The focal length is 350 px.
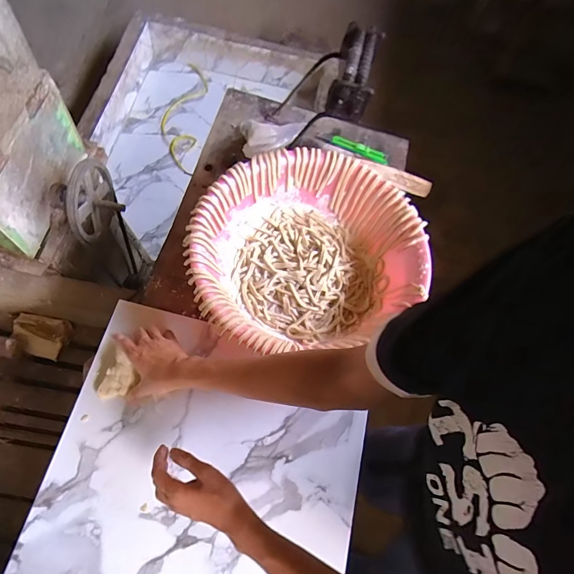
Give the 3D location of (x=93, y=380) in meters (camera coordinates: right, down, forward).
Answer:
(-0.333, 0.161, 0.567)

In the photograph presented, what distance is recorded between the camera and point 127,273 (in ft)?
3.953

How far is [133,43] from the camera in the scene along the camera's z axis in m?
1.836

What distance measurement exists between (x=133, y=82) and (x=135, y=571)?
213.2 cm

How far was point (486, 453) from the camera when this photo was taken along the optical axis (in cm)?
29.3

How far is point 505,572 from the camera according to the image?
0.820 ft

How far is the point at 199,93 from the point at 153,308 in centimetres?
185.8

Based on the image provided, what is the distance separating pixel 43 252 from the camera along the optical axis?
2.755 ft

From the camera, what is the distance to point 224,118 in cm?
88.3

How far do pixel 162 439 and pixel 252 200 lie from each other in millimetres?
474

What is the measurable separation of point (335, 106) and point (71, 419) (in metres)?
0.692

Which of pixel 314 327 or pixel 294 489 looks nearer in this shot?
pixel 294 489

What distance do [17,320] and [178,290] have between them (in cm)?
60.0

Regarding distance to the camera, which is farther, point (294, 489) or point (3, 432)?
point (3, 432)

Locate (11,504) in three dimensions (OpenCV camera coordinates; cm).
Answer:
(-68.2, 53.8, 77.9)

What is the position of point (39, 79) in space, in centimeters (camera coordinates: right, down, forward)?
(-52.5, -43.5, 74.9)

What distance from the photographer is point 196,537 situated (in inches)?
19.73

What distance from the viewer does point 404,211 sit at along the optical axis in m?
0.686

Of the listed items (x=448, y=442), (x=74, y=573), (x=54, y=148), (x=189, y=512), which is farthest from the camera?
(x=54, y=148)

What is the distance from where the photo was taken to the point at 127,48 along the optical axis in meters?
1.777

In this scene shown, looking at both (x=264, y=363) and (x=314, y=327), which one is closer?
(x=264, y=363)

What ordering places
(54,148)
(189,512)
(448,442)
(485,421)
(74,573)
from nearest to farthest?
1. (485,421)
2. (448,442)
3. (189,512)
4. (74,573)
5. (54,148)

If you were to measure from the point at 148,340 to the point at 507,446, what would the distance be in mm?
485
